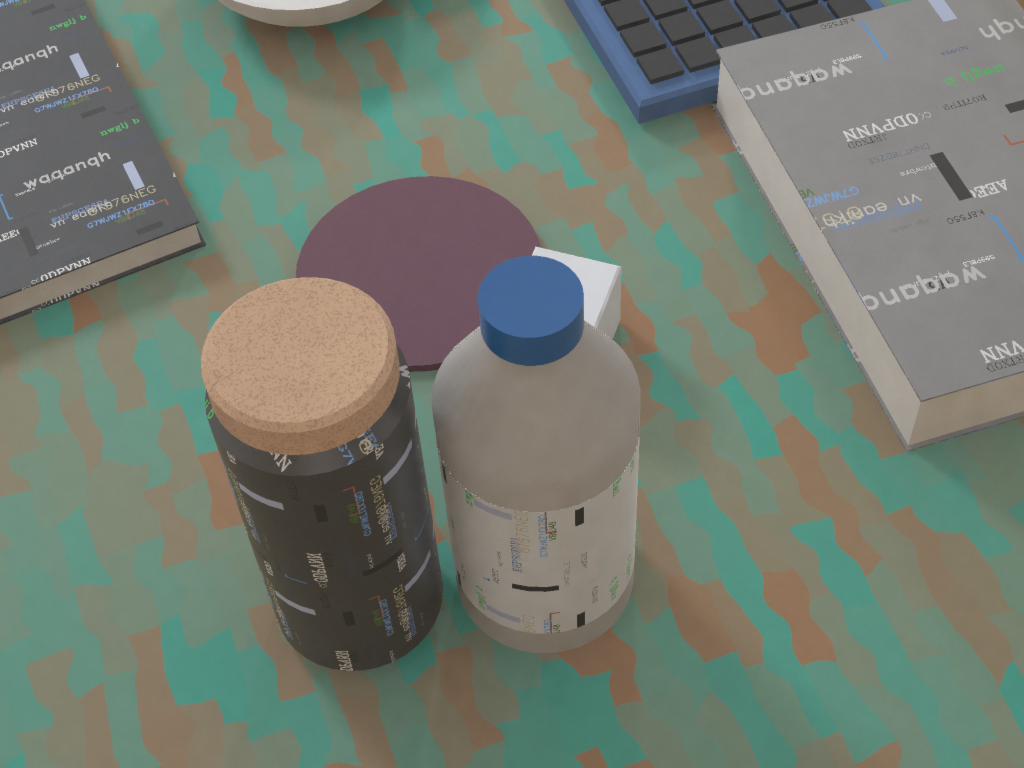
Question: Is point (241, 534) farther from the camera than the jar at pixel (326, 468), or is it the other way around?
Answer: point (241, 534)

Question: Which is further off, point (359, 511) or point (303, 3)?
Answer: point (303, 3)

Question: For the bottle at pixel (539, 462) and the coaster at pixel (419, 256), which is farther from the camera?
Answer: the coaster

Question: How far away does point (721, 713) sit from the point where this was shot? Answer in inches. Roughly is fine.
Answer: 21 inches

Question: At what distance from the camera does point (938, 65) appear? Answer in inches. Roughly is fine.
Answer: 26 inches

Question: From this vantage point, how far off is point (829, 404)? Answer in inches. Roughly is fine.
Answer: 24 inches

